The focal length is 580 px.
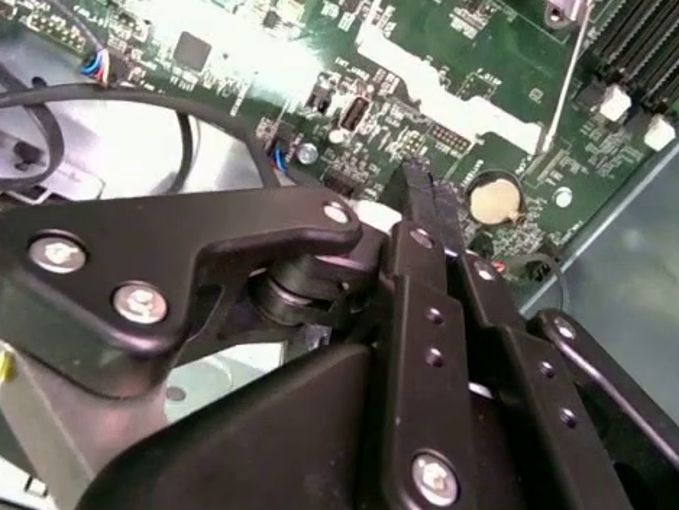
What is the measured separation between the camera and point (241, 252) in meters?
0.094

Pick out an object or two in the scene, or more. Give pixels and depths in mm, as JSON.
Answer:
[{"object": "round silver coin battery", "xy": [494, 199], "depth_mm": 217}, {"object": "thin metal socket lever", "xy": [571, 70], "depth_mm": 189}, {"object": "green motherboard", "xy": [275, 22], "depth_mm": 192}]

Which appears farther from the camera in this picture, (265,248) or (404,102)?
(404,102)

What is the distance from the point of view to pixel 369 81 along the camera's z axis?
0.202 metres

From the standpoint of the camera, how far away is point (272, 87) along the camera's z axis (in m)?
0.205

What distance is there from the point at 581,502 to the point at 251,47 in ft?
0.574

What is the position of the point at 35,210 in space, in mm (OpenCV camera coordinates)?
(-40, -6, 77)

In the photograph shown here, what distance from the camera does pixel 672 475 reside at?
9.1 centimetres

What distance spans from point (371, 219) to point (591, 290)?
0.115 m

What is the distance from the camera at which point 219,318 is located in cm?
10.3

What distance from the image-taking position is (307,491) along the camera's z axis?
6.3cm

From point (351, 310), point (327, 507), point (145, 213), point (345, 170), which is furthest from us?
point (345, 170)

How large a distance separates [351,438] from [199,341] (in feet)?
0.123

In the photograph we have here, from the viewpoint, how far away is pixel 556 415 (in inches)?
3.24

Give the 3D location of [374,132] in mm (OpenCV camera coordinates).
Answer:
(13, -45, 212)

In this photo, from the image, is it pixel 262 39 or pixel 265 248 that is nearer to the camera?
pixel 265 248

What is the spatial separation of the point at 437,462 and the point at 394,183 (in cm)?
10.3

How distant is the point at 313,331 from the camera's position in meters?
0.115
